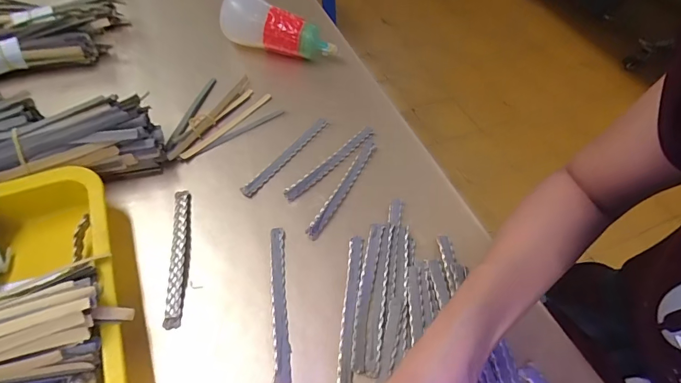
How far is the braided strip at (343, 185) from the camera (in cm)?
41.7
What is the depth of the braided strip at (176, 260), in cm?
36.3
